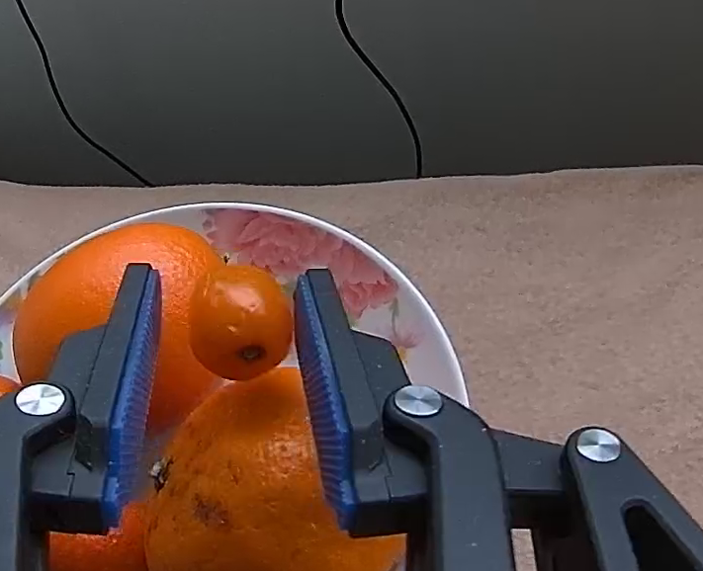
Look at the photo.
Which lies at a shorter distance from the camera: the small mandarin at pixel 240,323 or the plate at pixel 401,298?
=> the small mandarin
Quick one: depth of the point at 621,69 in centimeters?
=> about 34.0 centimeters
Order the point at 128,317 and the point at 373,49 by distance to the camera: which is closest?
=> the point at 128,317
